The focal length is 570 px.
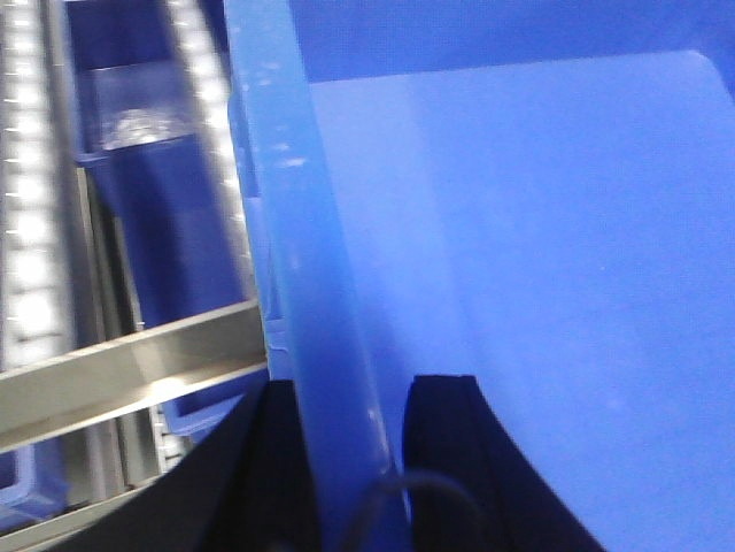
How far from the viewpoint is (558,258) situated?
0.299 m

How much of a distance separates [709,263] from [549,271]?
0.357 feet

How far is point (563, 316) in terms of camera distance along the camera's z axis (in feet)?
0.954

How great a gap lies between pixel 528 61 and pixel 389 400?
222 mm

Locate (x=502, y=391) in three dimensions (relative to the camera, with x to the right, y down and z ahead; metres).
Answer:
(0.075, 0.072, 0.289)

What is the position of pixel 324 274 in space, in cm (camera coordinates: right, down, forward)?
(-0.6, 0.5, 11.2)

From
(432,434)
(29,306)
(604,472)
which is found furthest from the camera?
(29,306)

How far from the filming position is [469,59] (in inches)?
13.16

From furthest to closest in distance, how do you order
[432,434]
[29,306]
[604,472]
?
[29,306]
[604,472]
[432,434]

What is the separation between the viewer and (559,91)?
14.03 inches

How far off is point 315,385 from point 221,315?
0.285 meters

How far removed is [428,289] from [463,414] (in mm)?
196

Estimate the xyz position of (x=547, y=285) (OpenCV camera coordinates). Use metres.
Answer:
(0.100, 0.018, 0.295)

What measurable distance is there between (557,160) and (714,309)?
4.72 inches

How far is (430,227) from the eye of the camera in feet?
0.991

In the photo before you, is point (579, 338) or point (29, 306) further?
point (29, 306)

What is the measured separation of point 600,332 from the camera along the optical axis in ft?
0.964

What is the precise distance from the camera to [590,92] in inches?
14.08

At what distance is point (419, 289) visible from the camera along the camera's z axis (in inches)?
11.49

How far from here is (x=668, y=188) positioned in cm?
33.5

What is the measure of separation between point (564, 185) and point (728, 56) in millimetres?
127

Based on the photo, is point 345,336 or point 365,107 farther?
point 365,107
